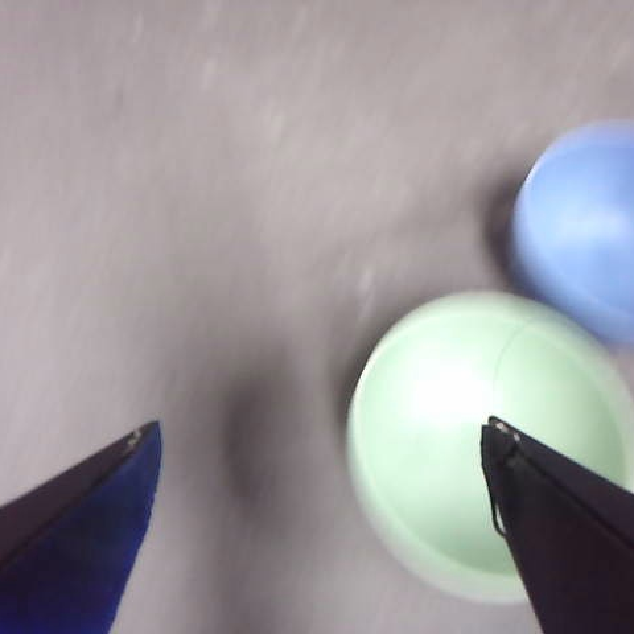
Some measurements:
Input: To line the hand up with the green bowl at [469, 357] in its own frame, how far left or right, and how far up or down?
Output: 9.1 cm right; 8.4 cm down.
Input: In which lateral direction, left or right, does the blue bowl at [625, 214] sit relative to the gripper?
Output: Right.
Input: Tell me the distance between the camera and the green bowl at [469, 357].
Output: 37.6 cm.
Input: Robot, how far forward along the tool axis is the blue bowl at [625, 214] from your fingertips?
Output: 33.4 cm.
